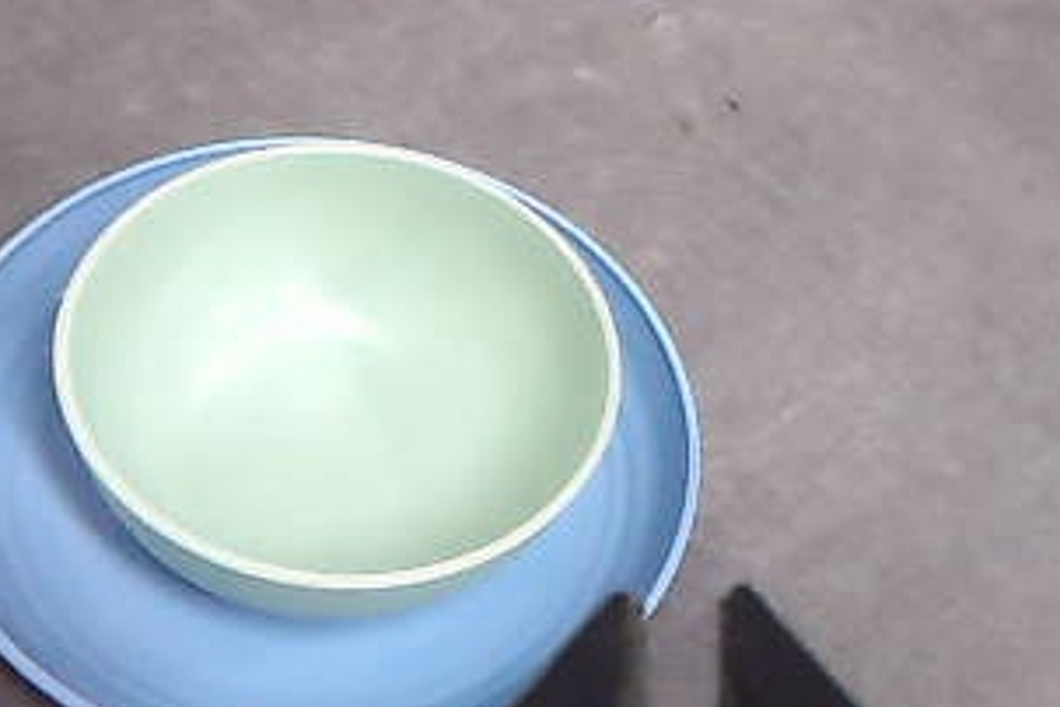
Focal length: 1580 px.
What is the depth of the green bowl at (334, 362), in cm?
41.8
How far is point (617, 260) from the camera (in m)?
0.515
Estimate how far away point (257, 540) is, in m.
0.410
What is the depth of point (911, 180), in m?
0.575
